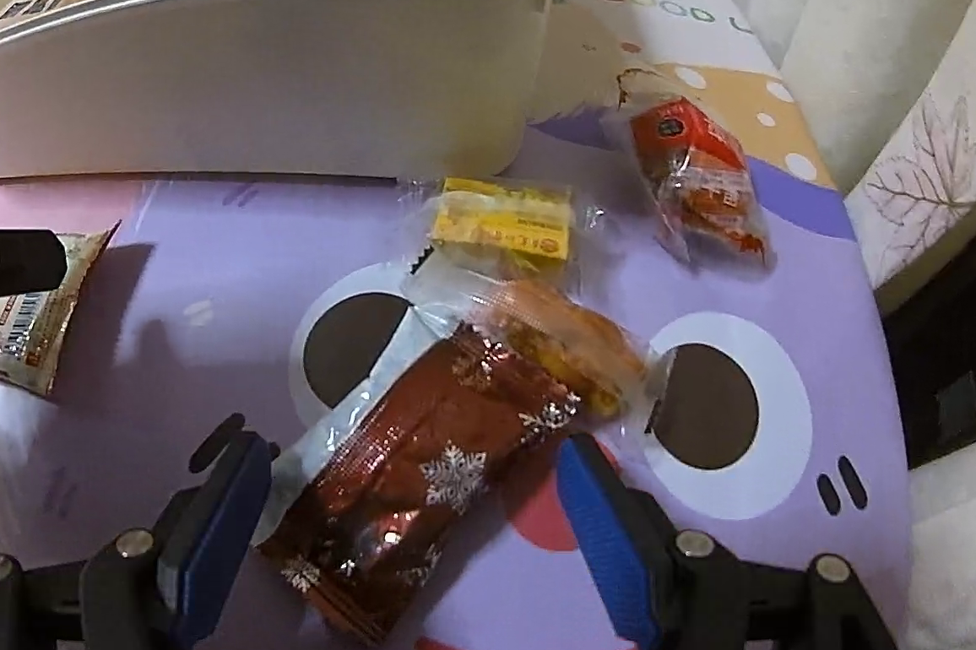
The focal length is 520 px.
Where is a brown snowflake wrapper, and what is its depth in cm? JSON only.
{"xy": [357, 539], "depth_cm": 11.1}
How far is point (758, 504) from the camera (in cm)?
11.9
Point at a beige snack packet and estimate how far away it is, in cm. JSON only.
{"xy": [10, 341], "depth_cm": 14.2}
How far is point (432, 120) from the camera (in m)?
0.153
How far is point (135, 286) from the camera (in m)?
0.170
